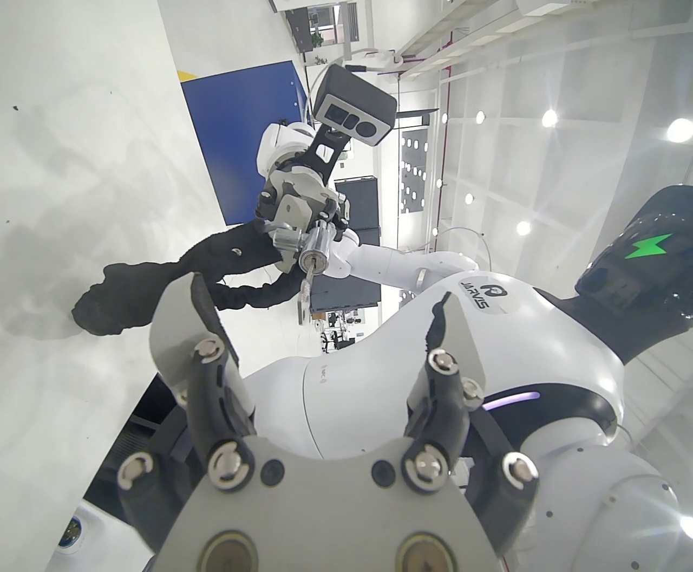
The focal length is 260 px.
What's the depth of the spot at (124, 157) in this frame? roughly 334 mm
Quick one: the lock at (313, 255) nearer the lens than the spot at (578, 102)? yes
How far back from the lens is the spot at (511, 207)? roughly 4684 mm
